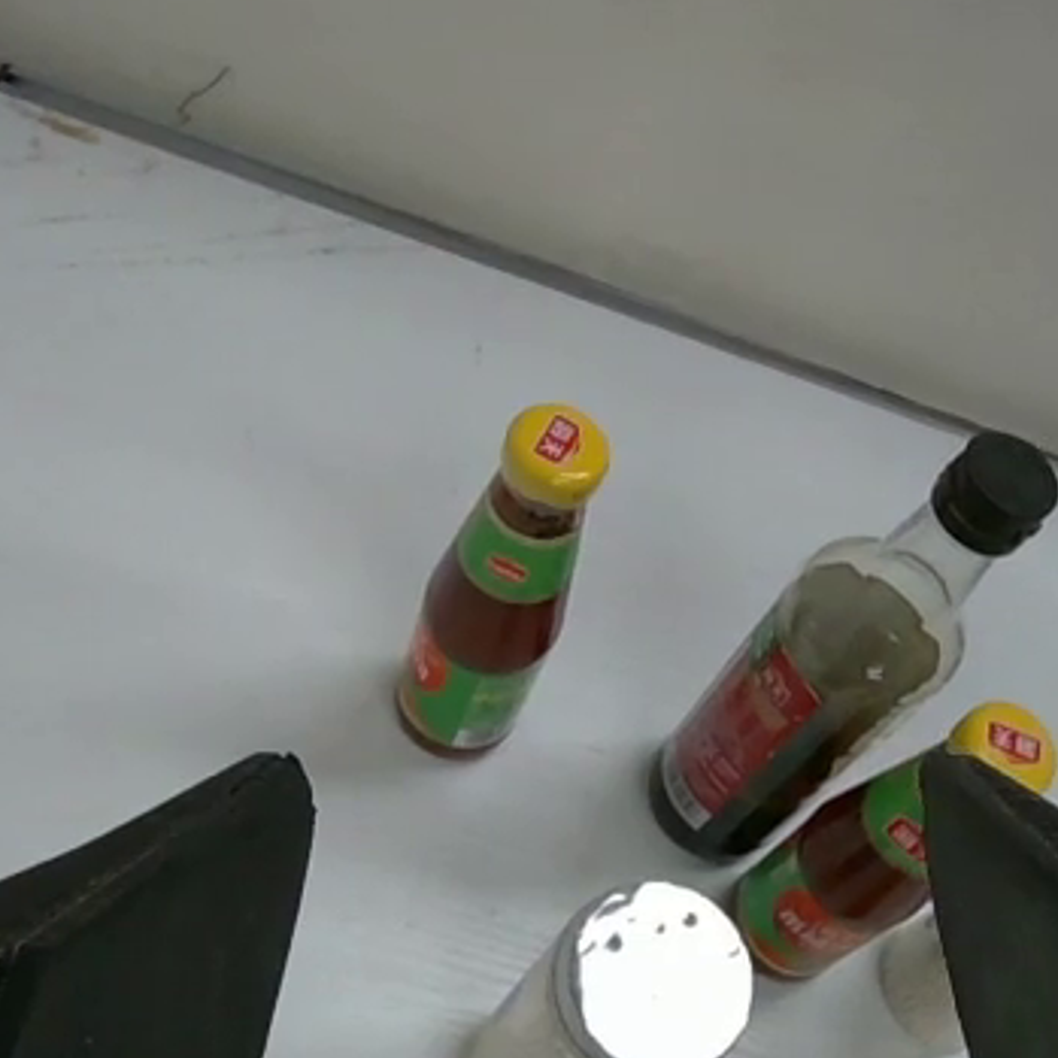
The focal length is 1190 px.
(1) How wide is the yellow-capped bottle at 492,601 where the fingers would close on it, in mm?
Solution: 44 mm.
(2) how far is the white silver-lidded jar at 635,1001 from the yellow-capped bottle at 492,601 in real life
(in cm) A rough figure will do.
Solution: 15 cm.
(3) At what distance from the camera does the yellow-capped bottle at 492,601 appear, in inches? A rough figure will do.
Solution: 16 in.
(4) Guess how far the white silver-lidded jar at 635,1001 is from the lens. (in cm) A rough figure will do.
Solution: 32 cm.
